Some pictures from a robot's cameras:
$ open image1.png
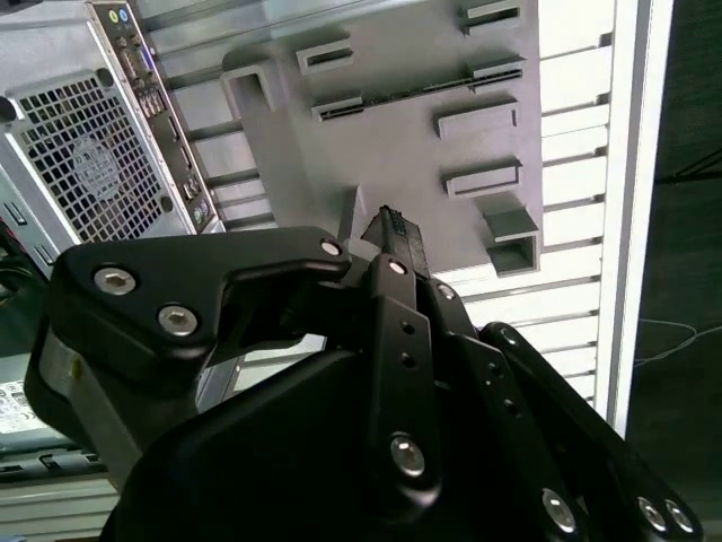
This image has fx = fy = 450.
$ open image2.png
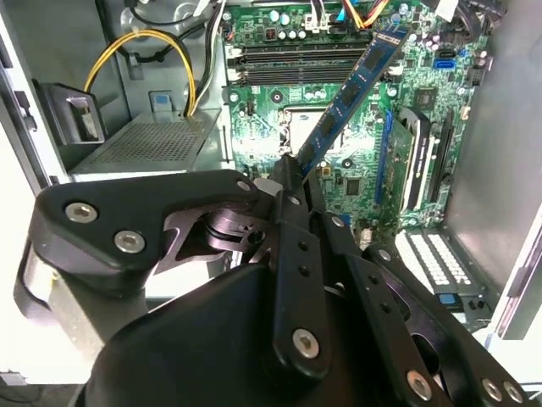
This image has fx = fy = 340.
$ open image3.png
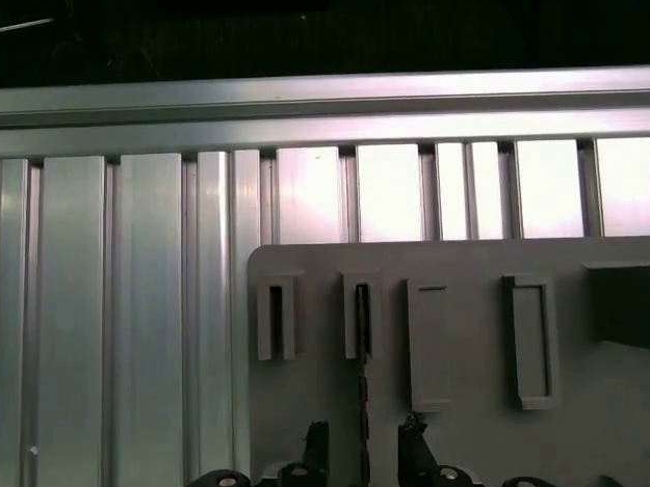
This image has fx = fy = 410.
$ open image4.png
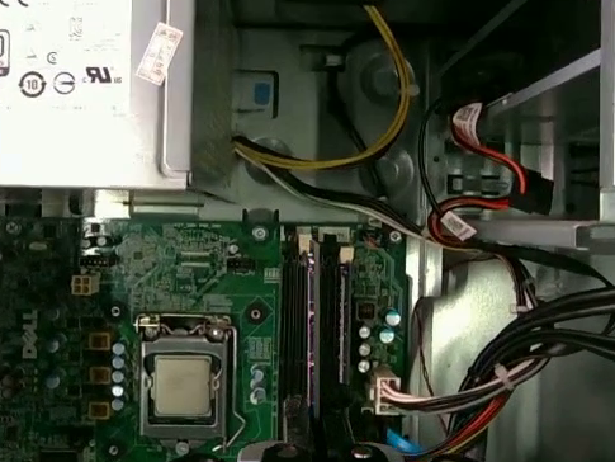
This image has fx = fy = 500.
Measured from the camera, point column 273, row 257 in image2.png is 88 mm away.
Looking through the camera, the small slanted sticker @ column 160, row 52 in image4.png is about 125 mm away.
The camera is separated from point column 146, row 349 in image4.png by 261 mm.
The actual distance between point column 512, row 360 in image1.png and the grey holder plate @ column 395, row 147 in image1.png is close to 256 mm.
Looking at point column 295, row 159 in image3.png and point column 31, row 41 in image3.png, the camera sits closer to point column 295, row 159 in image3.png.
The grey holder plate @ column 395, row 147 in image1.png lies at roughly 340 mm from the camera.
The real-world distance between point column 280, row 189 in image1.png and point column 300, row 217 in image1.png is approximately 29 mm.
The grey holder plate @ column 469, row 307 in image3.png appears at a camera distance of 192 mm.
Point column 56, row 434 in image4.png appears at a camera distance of 264 mm.
